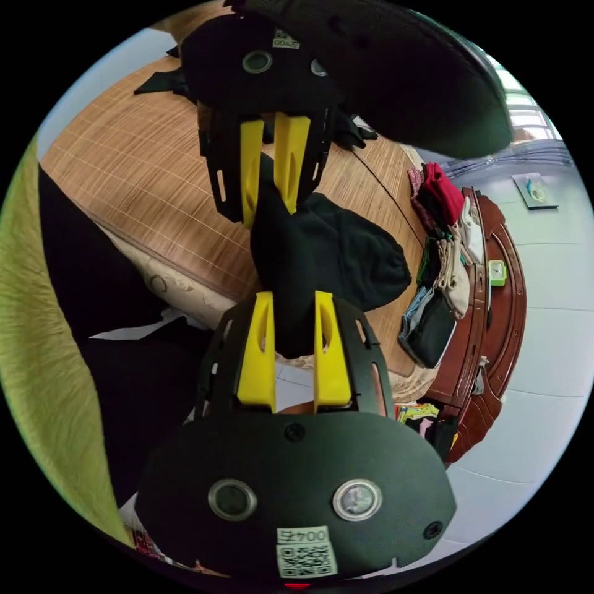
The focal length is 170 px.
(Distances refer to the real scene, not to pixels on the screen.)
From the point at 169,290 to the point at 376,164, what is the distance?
0.849 metres

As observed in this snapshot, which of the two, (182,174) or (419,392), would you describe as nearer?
(182,174)

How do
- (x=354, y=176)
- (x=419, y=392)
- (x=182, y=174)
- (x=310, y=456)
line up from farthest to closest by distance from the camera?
(x=419, y=392) → (x=354, y=176) → (x=182, y=174) → (x=310, y=456)

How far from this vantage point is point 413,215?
26.06 inches

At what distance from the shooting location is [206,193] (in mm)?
305

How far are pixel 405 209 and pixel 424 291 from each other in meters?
0.384

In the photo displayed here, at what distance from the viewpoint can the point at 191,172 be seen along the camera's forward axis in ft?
0.928

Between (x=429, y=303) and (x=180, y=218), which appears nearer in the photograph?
(x=180, y=218)

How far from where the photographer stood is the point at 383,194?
1.814 feet

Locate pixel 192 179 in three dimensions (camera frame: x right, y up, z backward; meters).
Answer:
(-0.235, 0.279, -0.287)

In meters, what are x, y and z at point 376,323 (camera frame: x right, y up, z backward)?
(0.274, -0.073, -0.544)

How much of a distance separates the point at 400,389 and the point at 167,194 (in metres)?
1.071

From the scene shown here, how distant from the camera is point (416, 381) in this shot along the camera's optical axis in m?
0.678

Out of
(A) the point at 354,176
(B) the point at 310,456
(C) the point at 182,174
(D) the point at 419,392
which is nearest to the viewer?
(B) the point at 310,456

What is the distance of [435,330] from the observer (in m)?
0.554

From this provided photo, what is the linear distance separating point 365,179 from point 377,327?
54.6 cm

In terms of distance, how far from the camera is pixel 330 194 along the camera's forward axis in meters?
0.444

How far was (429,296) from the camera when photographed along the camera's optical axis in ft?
1.971

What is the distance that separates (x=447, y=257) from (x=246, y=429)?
934 millimetres

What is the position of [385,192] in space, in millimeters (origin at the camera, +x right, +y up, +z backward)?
(364, 450, -559)

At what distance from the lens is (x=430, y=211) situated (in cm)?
60.8

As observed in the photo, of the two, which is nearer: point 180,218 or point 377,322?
point 180,218

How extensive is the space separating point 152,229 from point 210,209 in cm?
13.2
